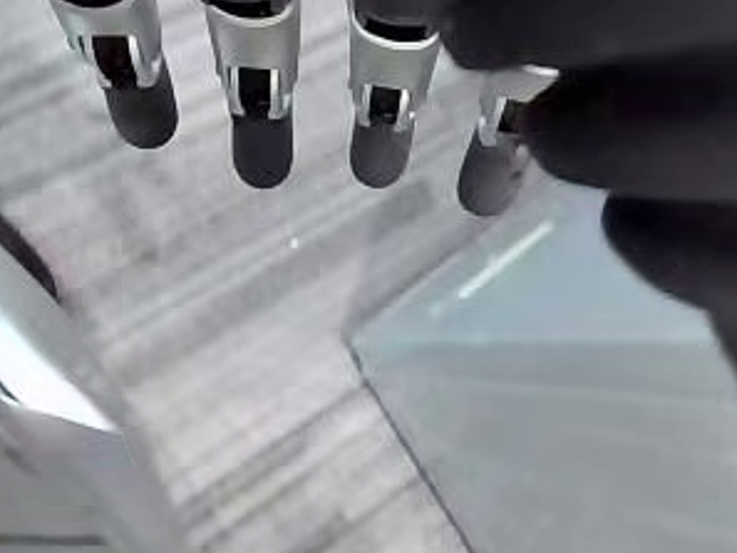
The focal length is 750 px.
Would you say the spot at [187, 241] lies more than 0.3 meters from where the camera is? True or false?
True

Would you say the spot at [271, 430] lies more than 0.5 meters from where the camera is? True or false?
True

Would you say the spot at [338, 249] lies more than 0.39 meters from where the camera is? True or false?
True

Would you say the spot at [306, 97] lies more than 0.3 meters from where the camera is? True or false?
True

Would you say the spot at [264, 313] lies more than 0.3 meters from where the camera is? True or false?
True

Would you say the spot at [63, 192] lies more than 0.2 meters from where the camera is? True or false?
True

